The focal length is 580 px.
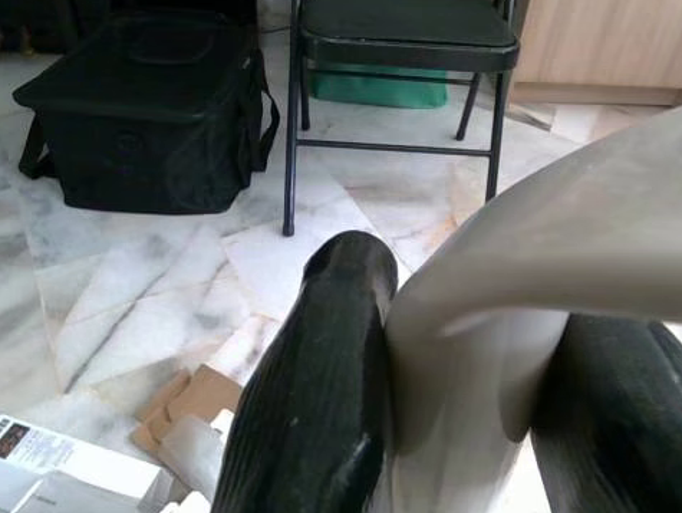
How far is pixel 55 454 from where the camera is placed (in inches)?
29.86

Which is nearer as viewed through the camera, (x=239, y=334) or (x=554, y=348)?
(x=554, y=348)

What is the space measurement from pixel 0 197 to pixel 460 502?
4.263ft

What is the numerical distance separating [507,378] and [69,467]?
807 millimetres

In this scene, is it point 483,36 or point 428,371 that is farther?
point 483,36

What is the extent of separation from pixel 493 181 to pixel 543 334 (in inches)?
43.04

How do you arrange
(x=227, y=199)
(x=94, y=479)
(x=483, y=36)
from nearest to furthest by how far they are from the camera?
(x=94, y=479), (x=483, y=36), (x=227, y=199)

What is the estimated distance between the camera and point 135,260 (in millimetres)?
1069

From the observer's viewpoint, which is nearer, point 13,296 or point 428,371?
point 428,371

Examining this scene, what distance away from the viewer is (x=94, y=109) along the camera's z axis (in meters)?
1.006

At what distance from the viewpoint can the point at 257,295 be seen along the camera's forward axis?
40.22 inches

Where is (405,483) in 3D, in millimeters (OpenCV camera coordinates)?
(10, 35, 89)

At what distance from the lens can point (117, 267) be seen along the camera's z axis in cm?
105.5

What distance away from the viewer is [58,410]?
0.848 m

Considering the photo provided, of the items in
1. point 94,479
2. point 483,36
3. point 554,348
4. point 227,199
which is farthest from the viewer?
point 227,199

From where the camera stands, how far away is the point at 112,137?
1.046 metres

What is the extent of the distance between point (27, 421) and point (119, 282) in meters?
0.276

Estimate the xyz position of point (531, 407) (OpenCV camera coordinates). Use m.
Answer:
(0.025, 0.020, 0.074)

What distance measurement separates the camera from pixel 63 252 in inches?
42.47

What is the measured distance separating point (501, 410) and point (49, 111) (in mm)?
1112

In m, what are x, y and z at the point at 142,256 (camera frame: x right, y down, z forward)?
(-0.360, -0.001, 1.079)

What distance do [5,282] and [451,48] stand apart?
2.755ft

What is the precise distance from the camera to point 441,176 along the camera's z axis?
1.321 meters
